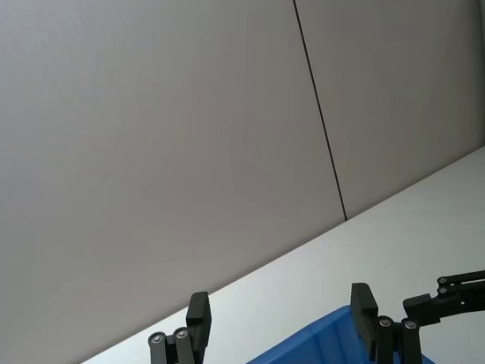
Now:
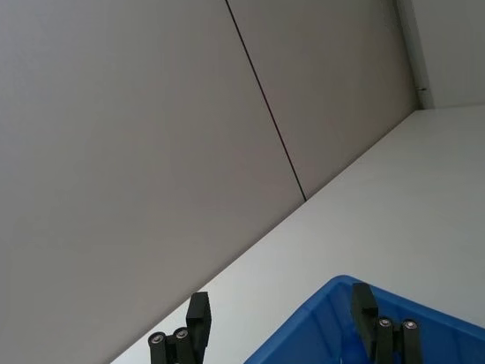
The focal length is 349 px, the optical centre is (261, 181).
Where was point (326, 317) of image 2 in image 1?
[329, 344]
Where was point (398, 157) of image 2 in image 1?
[452, 193]
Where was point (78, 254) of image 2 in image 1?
[121, 232]
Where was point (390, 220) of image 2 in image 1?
[426, 258]
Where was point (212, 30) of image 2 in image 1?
[277, 42]
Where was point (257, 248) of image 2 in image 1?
[287, 259]
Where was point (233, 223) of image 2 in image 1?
[268, 229]
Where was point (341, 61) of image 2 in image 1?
[408, 84]
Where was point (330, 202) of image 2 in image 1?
[369, 227]
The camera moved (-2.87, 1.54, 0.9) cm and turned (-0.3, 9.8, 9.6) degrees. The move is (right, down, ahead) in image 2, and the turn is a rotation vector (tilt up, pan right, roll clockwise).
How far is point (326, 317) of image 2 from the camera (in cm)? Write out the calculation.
Same point in image 1: (329, 344)
Lens distortion: small
With the camera's turn undone = (329, 344) rotated by (0.3, -9.8, -9.6) degrees = (294, 329)
Disparity in x = 294 - 326 = -32 px
Pixels from centre = 294 - 261 = 33 px
Depth = (focal length · move right - pixels from centre · move ahead) / disparity = (349 · (-2.87) - 33 · 0.9) / (-32) = (-1001.63 - 29.7) / (-32) = -1031.33 / (-32) = 32.2 cm
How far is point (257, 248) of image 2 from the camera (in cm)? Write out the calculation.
Same point in image 1: (287, 259)
Lens distortion: small
With the camera's turn undone = (287, 259) rotated by (0.3, -9.8, -9.6) degrees = (240, 257)
Disparity in x = 240 - 257 = -17 px
Pixels from centre = 240 - 261 = -21 px
Depth = (focal length · move right - pixels from centre · move ahead) / disparity = (349 · (-2.87) - (-21) · 0.9) / (-17) = (-1001.63 - (-18.9)) / (-17) = -982.73 / (-17) = 57.8 cm
